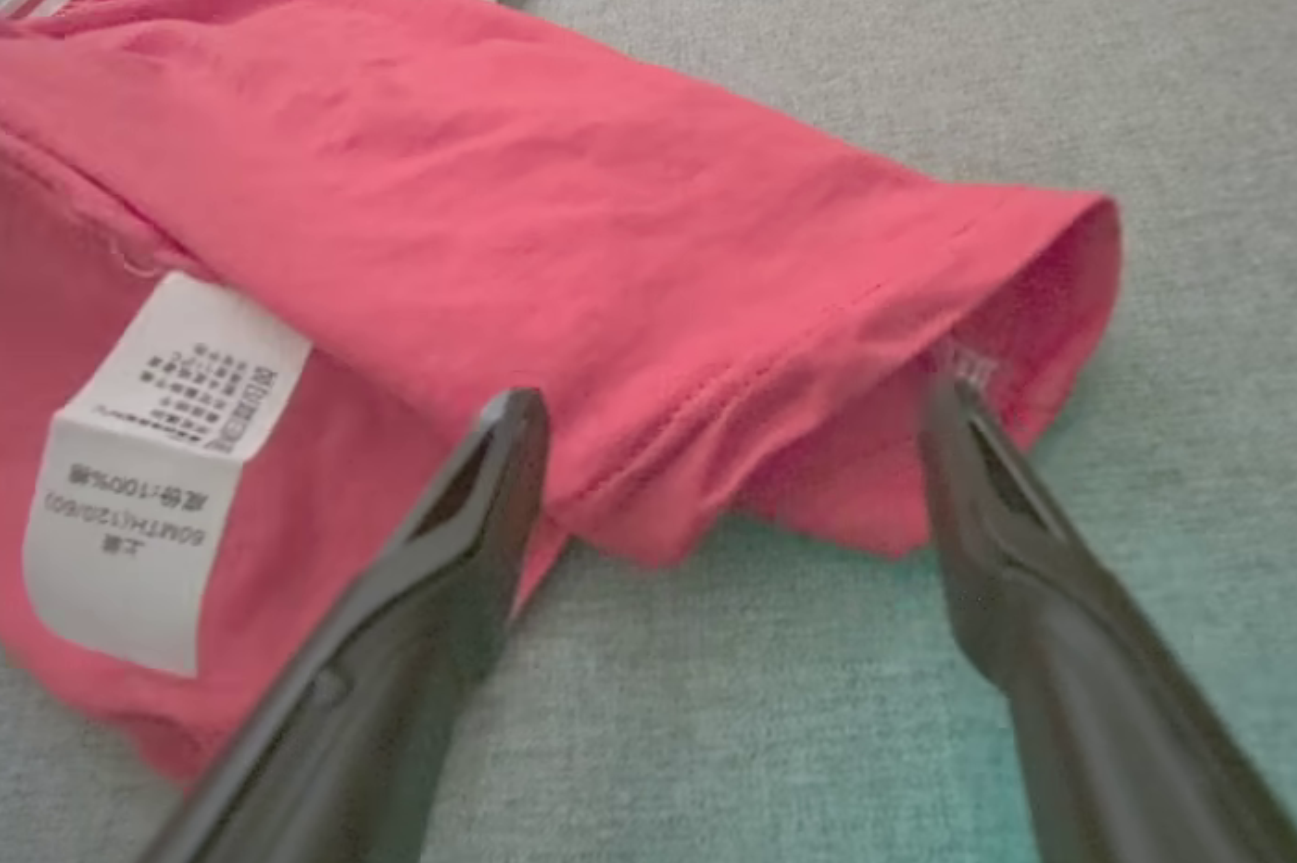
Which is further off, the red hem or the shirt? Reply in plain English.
I think the shirt.
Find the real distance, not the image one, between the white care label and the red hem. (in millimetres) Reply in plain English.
Best guess: 101 mm.
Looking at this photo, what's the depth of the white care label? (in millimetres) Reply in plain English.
134 mm from the camera.
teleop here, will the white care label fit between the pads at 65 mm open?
yes
